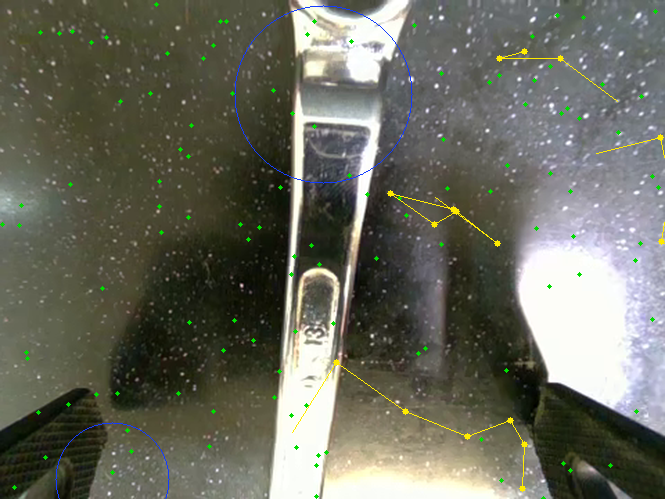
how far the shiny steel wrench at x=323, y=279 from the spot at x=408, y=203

2.3 centimetres.

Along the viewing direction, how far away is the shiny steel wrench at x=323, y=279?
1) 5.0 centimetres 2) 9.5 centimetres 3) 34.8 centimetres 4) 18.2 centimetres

2

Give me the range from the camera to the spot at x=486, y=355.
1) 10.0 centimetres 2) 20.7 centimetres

1

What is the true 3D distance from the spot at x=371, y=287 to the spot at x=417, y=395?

2.8 centimetres.

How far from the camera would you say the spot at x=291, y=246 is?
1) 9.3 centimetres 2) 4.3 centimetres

1

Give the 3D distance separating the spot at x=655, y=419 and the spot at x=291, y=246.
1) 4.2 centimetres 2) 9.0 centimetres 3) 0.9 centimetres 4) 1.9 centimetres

2

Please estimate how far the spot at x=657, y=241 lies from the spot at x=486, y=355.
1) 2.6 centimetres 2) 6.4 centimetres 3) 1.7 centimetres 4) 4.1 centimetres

4

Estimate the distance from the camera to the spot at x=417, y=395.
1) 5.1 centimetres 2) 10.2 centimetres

2

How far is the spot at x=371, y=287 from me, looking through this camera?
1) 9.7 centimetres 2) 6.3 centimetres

1

